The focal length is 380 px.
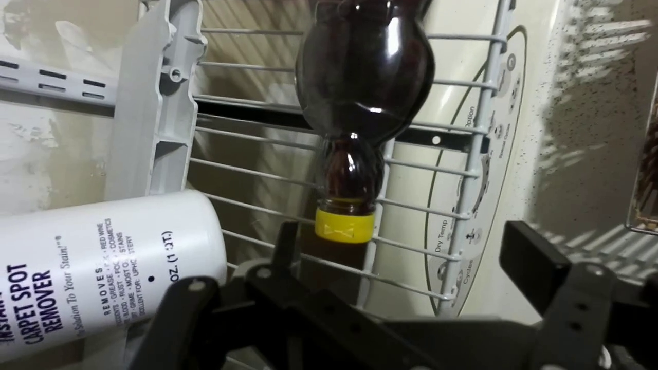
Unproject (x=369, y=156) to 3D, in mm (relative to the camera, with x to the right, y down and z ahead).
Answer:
(21, -17, 206)

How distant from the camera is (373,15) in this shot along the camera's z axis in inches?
7.44

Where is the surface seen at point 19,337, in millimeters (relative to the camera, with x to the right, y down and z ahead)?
(-160, 77, 194)

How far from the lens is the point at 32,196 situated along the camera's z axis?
307 millimetres

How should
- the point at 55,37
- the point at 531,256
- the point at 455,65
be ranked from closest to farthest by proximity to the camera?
the point at 531,256, the point at 55,37, the point at 455,65

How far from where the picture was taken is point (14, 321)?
189 mm

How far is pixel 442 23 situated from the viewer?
398 millimetres

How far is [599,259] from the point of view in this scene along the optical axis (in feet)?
1.466

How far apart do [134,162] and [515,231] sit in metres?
0.271

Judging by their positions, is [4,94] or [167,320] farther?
[4,94]

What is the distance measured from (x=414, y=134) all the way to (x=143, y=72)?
0.689ft

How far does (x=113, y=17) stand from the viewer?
338mm

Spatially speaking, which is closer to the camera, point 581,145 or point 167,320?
point 167,320

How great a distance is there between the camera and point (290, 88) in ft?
1.965

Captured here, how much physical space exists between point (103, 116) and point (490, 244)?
1.486ft

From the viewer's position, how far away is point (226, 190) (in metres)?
0.527

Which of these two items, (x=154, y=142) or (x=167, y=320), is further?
(x=154, y=142)

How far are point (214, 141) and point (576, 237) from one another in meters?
0.464

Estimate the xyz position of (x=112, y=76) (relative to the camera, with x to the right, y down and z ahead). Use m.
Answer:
(-0.201, -0.102, 0.346)

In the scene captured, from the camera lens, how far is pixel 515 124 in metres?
0.450

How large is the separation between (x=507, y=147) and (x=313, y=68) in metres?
0.329

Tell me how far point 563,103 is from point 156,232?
0.467 meters

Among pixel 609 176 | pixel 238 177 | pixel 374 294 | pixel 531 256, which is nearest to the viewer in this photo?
pixel 531 256
